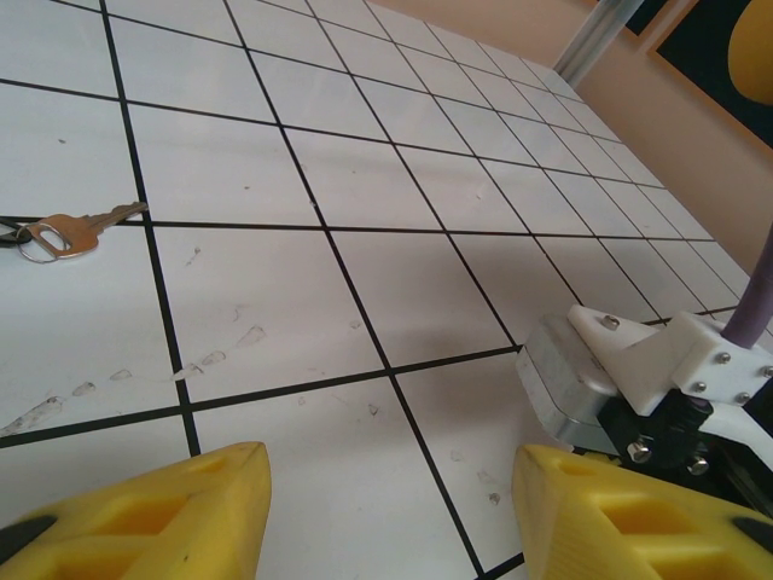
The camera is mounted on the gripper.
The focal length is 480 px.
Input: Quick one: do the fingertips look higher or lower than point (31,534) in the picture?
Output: higher
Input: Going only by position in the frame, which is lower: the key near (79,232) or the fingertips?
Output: the fingertips
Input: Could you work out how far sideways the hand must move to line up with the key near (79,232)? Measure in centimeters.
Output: 13.9 cm to the left
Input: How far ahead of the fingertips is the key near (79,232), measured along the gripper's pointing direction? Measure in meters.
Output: 0.133 m
